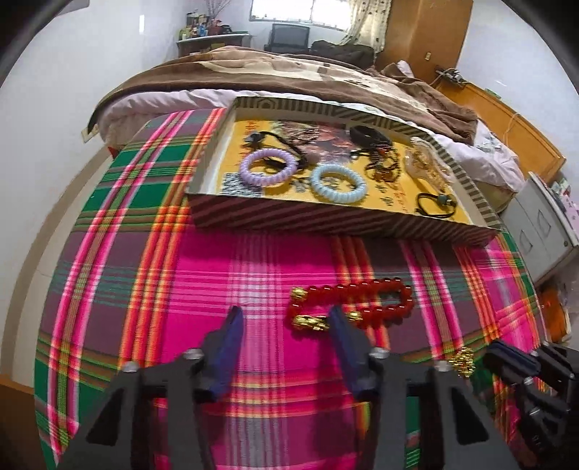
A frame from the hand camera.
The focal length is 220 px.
I'd like the distance from the camera to the spot at (349, 265).
1. 3.4 inches
2. 6.2 inches
2. 6.2 inches
Distance of the spot at (109, 270) from the lens?
1. 2.9 inches
2. 5.1 inches
2. 5.1 inches
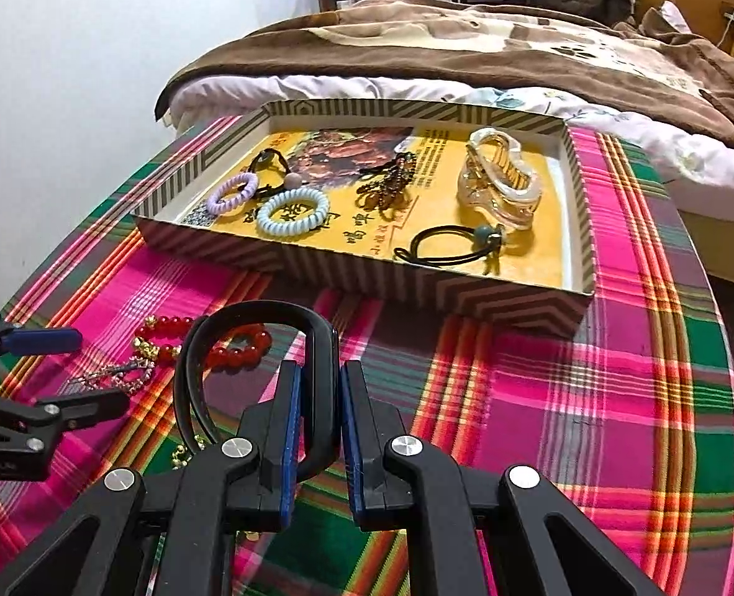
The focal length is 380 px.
I'd like the distance from the camera to the spot at (230, 282).
1. 9.7 inches
2. 5.7 inches
3. 3.3 inches
4. 2.0 inches
1. 9.7 inches
Distance of the spot at (258, 554) from the lens?
1. 22.3 inches
2. 5.2 inches
3. 10.7 inches
4. 2.5 inches
2. 5.2 inches
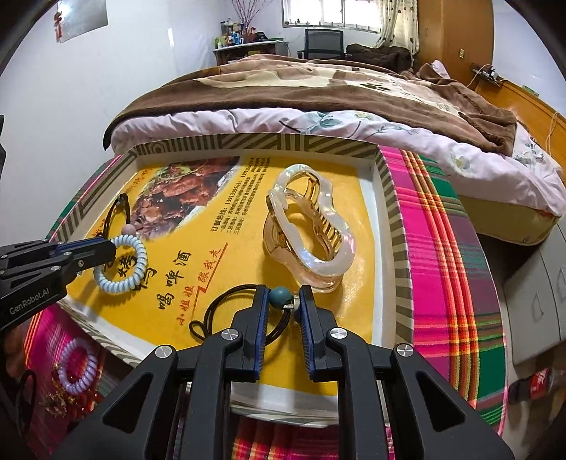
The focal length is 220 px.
I'd like the distance from the camera to the spot at (128, 152).
1. 9.5 inches
2. 15.4 inches
3. 25.0 inches
1. 9.5 inches
Distance of the spot at (129, 329) from the lens?
1. 8.0 inches
2. 4.7 inches
2. 4.7 inches
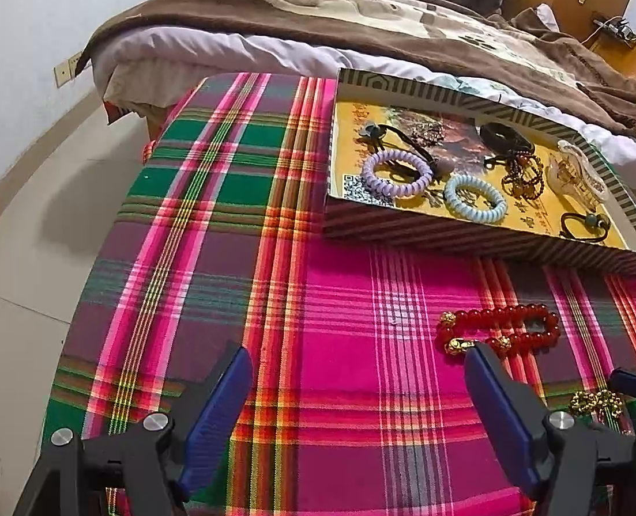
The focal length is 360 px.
I'd like the distance from the camera to the spot at (383, 238).
1. 8.8 inches
2. 12.3 inches
3. 17.4 inches
1. 8.8 inches
Distance of the spot at (247, 367) from the lens?
1. 2.3 inches
2. 4.5 inches
2. 4.5 inches
